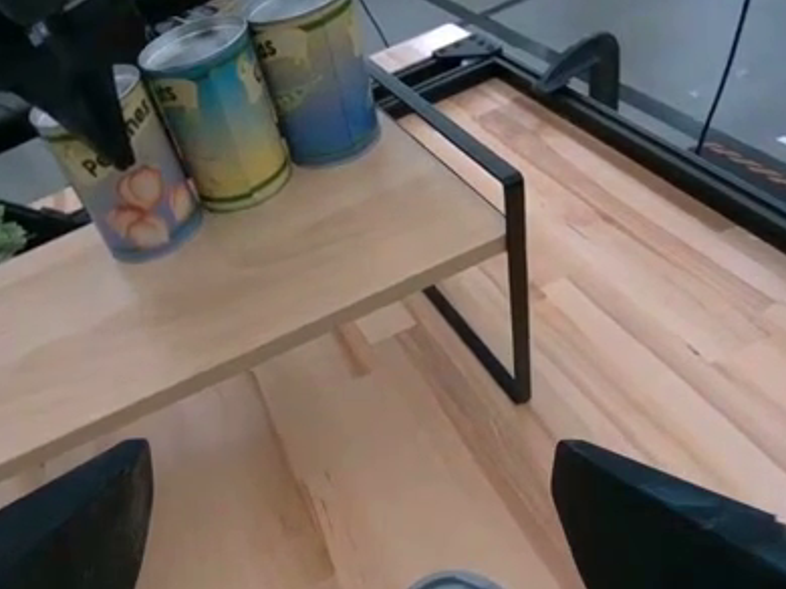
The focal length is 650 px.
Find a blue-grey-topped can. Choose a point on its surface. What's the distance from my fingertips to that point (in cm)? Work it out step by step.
Where the fingertips would meet: pixel (365, 463), depth ≈ 10.9 cm
Blue-grey-topped can: pixel (303, 23), depth ≈ 36.1 cm
Forward = object depth - fingertip depth = 36.1 - 10.9 = 25.2 cm
Right of the fingertips ≈ -1.0 cm
Down from the fingertips ≈ -20.1 cm
Distance = √(forward² + right² + down²) = √(25.2² + (-1.0)² + (-20.1)²) = 32.2 cm
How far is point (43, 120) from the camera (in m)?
0.359
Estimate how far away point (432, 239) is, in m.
0.352
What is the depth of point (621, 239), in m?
0.524
